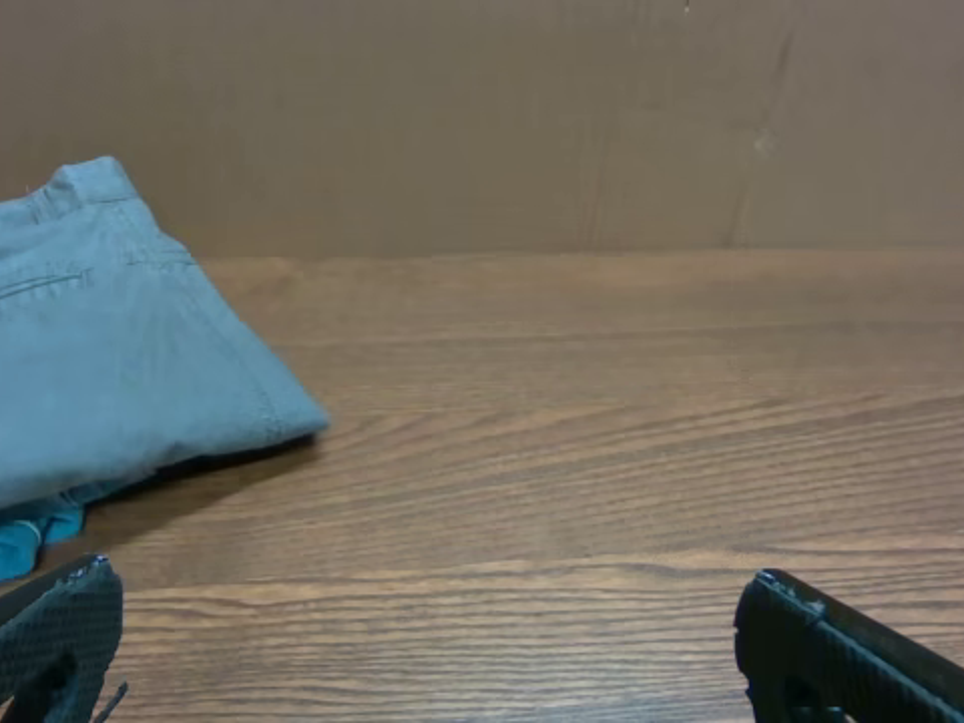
**In this image, how far are the gripper's fingertips from the cloth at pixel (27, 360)? Roughly is fine.**
29 centimeters, roughly.

